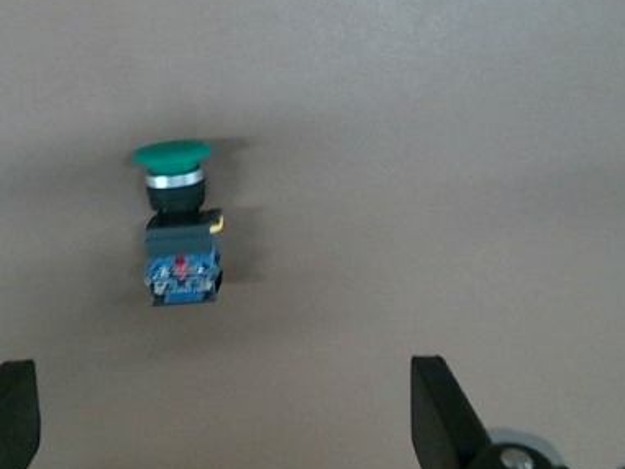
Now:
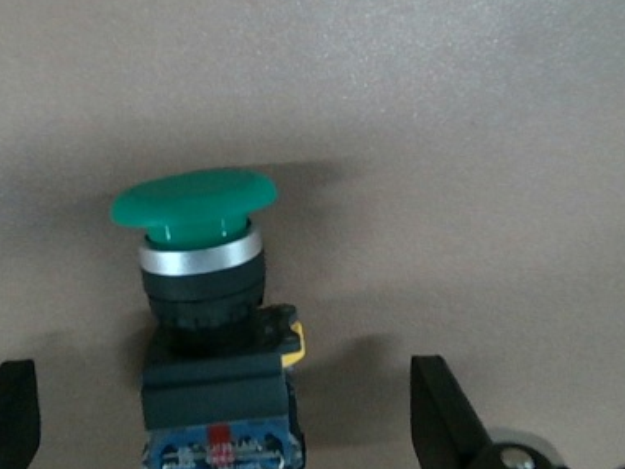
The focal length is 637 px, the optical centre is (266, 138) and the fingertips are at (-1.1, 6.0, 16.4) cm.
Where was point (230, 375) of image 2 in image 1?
[186, 235]
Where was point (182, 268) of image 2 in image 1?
[165, 184]
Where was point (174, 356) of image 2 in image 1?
[159, 224]
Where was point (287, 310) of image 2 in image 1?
[216, 210]
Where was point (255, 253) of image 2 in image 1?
[201, 178]
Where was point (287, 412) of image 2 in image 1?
[213, 252]
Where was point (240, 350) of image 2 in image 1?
[191, 223]
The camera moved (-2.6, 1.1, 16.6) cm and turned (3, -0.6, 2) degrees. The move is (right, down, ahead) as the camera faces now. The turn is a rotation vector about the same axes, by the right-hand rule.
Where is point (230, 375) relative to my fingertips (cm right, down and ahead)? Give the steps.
Same point in image 1: (186, 235)
Lens distortion: small
With the camera's turn undone = (186, 235) rotated by (-3, 0.6, -2) degrees = (196, 272)
Shift in y = 272 - 375 = -103 px
Pixels from centre = 272 - 138 = 134 px
Depth = (focal length * move down - pixels from centre * move ahead) / shift = (637 * 1.1 - 134 * 16.6) / (-103) = (700.7 - 2224.4) / (-103) = -1523.7 / (-103) = 14.8 cm
Right of the camera = (x - centre x) * depth / focal length = (230 - 266) * 14.8 / 637 = -0.8 cm
Down from the camera = (y - centre y) * depth / focal length = (375 - 138) * 14.8 / 637 = 5.5 cm
From the fingertips = (right, down, depth) - fingertips = (-0.8, 5.5, 14.8) - (-1.1, 6.0, 16.4) = (0.3, -0.5, -1.6) cm
Between the fingers? yes
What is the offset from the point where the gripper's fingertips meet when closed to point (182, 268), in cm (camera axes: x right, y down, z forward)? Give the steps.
Same point in image 1: (165, 184)
Lens distortion: small
With the camera's turn undone = (165, 184) rotated by (-3, 0.6, -2) degrees = (174, 221)
Shift in y = 221 - 268 = -47 px
Pixels from centre = 221 - 138 = 83 px
Depth = (focal length * move down - pixels from centre * move ahead) / shift = (637 * 1.1 - 83 * 16.6) / (-47) = (700.7 - 1377.8) / (-47) = -677.1 / (-47) = 14.4 cm
Right of the camera = (x - centre x) * depth / focal length = (182 - 266) * 14.4 / 637 = -1.9 cm
Down from the camera = (y - centre y) * depth / focal length = (268 - 138) * 14.4 / 637 = 2.9 cm
From the fingertips = (right, down, depth) - fingertips = (-1.9, 2.9, 14.4) - (-1.1, 6.0, 16.4) = (-0.8, -3.1, -2.0) cm
Between the fingers? no
